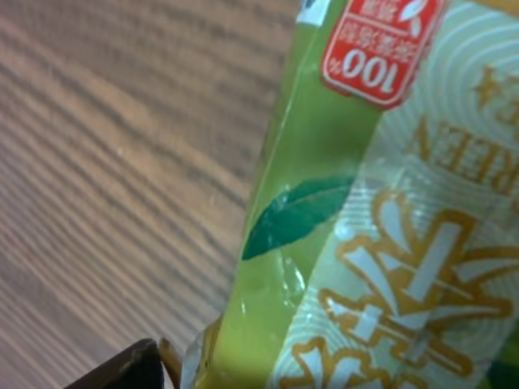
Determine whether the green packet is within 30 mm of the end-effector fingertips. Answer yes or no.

No.

